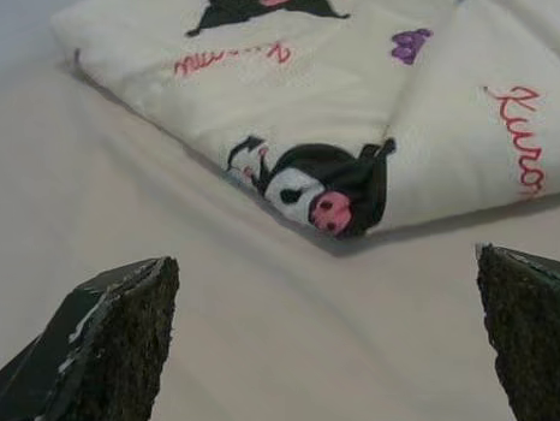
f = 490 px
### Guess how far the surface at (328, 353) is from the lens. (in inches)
Somewhere near 15.8 inches.

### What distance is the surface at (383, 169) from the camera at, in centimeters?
I'd say 41.3 centimeters.

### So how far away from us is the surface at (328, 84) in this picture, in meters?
Estimated at 0.552 meters.

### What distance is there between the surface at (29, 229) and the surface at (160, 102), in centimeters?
My estimate is 20.5 centimeters.

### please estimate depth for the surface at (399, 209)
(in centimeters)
42.5 centimeters.

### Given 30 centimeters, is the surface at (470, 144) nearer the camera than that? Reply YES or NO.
NO.

